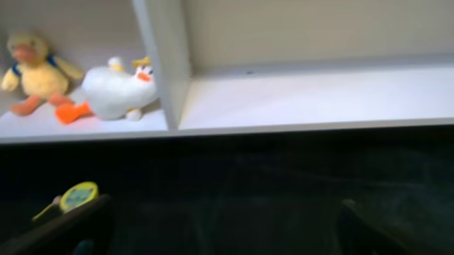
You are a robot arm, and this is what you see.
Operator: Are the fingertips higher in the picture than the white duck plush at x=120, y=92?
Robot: no
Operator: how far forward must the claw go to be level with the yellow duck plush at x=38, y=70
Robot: 30.7 cm
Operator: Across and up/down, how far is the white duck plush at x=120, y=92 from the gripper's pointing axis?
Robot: 14.9 cm to the left and 3.2 cm down
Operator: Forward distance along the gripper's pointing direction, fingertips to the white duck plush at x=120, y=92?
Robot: 23.0 cm
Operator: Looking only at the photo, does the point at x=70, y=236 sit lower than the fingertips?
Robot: yes
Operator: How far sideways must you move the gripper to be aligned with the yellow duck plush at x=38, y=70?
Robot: 31.9 cm to the left
